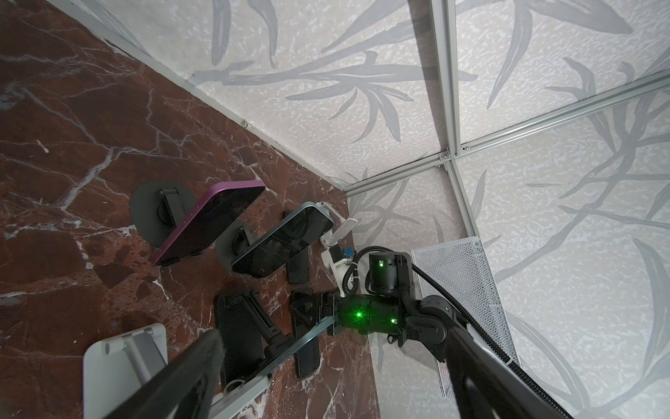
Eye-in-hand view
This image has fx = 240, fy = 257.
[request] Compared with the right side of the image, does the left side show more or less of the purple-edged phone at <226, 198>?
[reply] more
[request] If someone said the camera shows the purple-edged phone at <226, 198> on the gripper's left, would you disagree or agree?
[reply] agree
